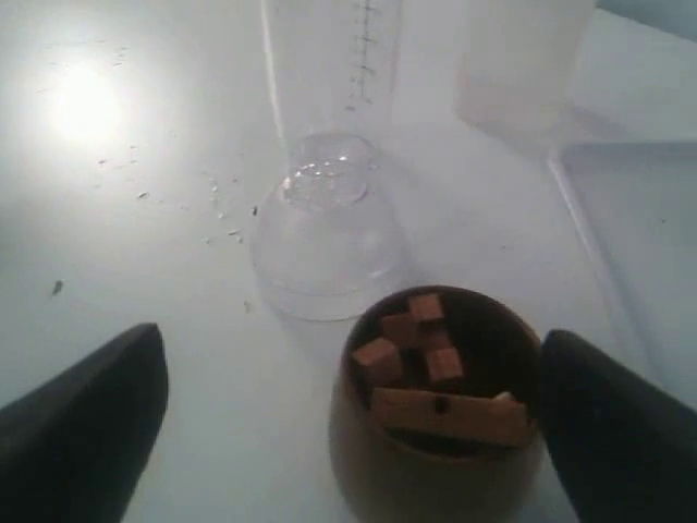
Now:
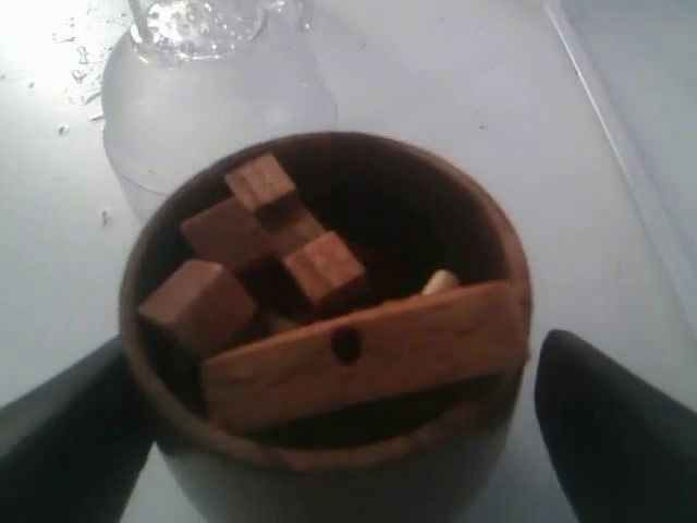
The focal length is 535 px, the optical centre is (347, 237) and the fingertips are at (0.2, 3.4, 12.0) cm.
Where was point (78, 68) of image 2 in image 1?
[213, 195]
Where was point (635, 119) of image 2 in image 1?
[615, 247]
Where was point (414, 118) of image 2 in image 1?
[458, 238]
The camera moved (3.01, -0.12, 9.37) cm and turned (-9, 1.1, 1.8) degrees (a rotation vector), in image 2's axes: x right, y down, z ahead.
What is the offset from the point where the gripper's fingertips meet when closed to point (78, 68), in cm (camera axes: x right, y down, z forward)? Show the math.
Same point in image 1: (213, 195)
Lens distortion: small
Without the rotation = (213, 195) rotated by (9, -1.1, -1.8) degrees = (196, 113)
Disparity in x = 196 − 78 = 118 px
Pixels from centre = 196 − 347 = -151 px
Depth = (focal length × move right − pixels from centre × move ahead) ÷ disparity = (535 × 3.01 − (-151) × 9.37) ÷ 118 = (1610.35 − (-1414.87)) ÷ 118 = 3025.22 ÷ 118 = 25.6 cm
Right of the camera ≈ -12.7 cm
Down from the camera ≈ -8.0 cm
Offset = (right, down, depth) − fingertips = (-12.7, -8.0, 25.6) − (0.2, 3.4, 12.0) = (-12.9, -11.4, 13.6) cm
Between the fingers? no
